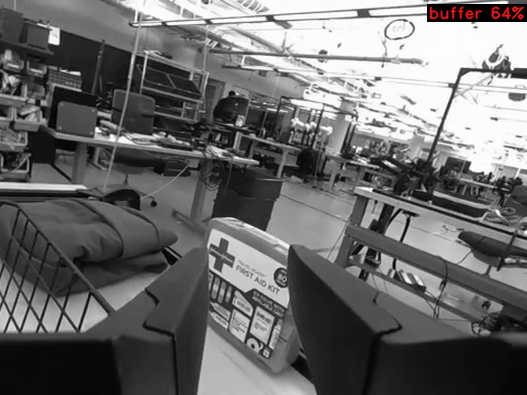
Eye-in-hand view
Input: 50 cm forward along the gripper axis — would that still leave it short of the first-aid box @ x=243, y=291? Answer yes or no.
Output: No.
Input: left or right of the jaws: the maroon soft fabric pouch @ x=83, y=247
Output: Left.
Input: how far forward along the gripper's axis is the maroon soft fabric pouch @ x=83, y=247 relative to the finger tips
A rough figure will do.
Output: 30 cm.
